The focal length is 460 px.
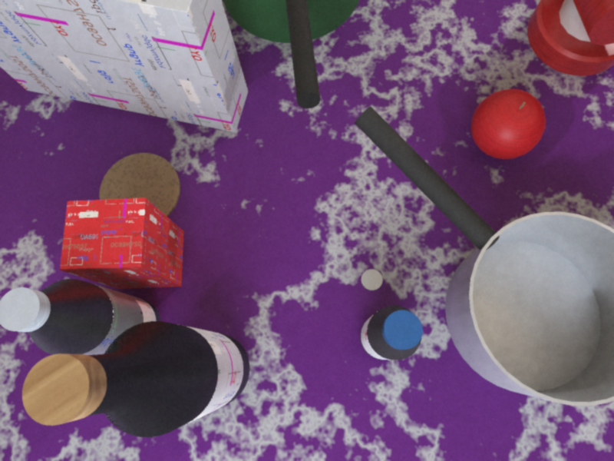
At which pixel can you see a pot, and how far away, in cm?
(523, 290), 49.8 cm

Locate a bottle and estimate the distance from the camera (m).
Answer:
(140, 379), 0.257 m

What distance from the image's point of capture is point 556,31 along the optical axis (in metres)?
0.546

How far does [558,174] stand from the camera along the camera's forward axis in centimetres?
53.5

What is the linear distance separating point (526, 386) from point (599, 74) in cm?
41.3

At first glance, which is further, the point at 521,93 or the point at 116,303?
the point at 521,93

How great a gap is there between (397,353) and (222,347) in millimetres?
148

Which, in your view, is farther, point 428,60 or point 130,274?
point 428,60

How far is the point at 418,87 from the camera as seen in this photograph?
0.573 m

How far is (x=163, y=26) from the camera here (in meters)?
0.393

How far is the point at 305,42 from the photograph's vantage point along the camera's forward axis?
44.0 cm

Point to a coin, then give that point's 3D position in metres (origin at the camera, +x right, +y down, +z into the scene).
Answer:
[371, 280], at (0.072, 0.055, 0.509)

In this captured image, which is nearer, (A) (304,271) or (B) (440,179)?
(B) (440,179)

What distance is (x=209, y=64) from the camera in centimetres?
43.6

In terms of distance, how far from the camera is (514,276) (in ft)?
1.647

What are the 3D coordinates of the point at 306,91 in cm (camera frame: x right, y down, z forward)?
(0.0, -12.5, 41.3)

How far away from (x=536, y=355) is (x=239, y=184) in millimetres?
378

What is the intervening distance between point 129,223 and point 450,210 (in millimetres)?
295

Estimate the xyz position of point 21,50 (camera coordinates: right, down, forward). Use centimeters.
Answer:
(-30.8, -19.4, 49.4)

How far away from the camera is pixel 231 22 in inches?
23.99
